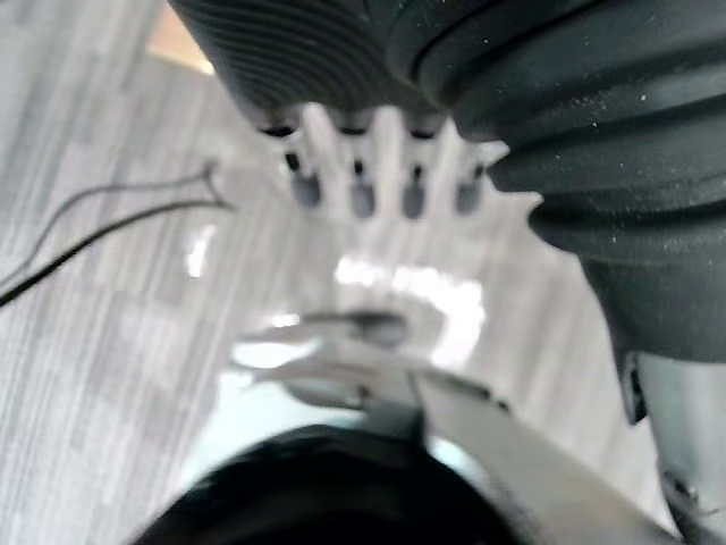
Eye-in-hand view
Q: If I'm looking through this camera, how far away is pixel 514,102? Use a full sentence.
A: The distance from the camera to pixel 514,102 is 5.4cm.
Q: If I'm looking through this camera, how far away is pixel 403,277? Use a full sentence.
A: The distance from the camera to pixel 403,277 is 58.1cm.
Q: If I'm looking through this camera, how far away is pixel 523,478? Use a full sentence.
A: The distance from the camera to pixel 523,478 is 11.2cm.
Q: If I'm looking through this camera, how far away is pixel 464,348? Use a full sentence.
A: The distance from the camera to pixel 464,348 is 58.5cm.
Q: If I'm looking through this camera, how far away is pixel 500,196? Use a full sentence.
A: The distance from the camera to pixel 500,196 is 57.9cm.
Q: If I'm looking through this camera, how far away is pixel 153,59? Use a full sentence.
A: The distance from the camera to pixel 153,59 is 60.0cm.
